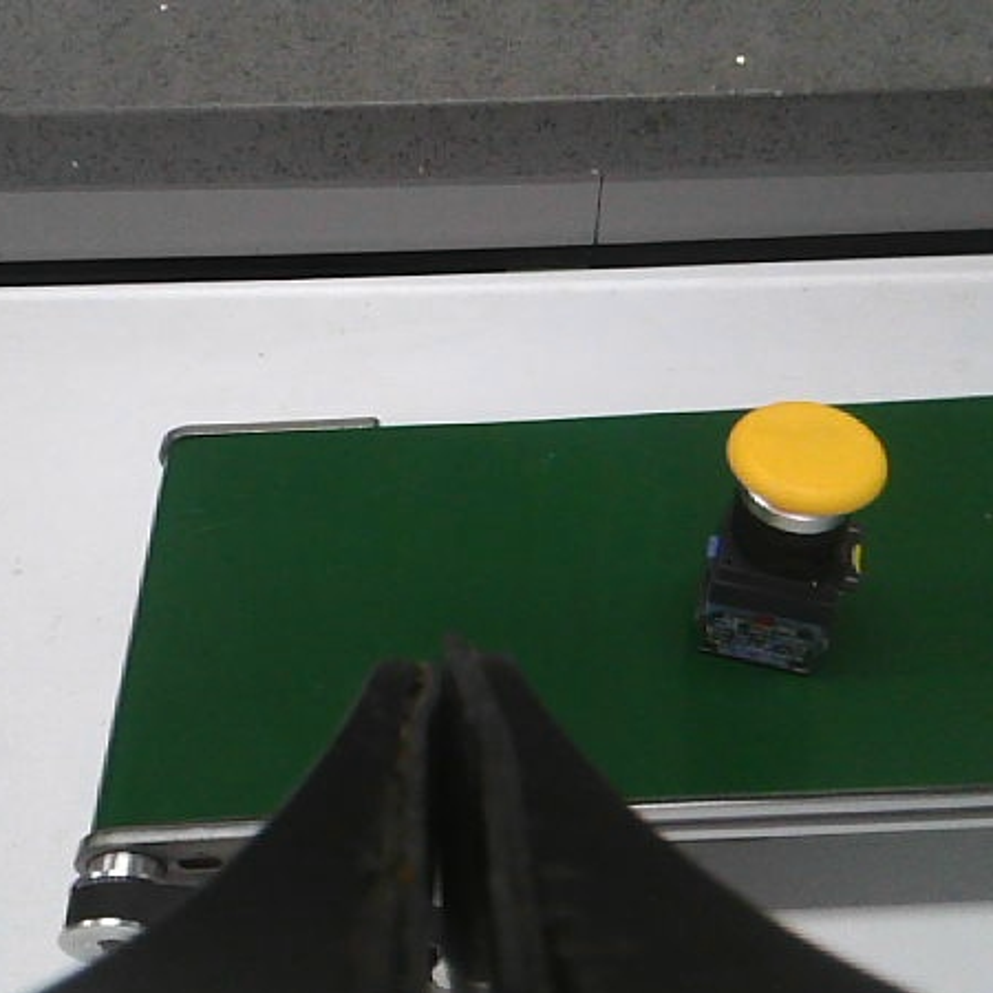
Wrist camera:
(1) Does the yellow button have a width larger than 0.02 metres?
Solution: yes
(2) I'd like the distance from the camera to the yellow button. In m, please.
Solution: 0.271 metres
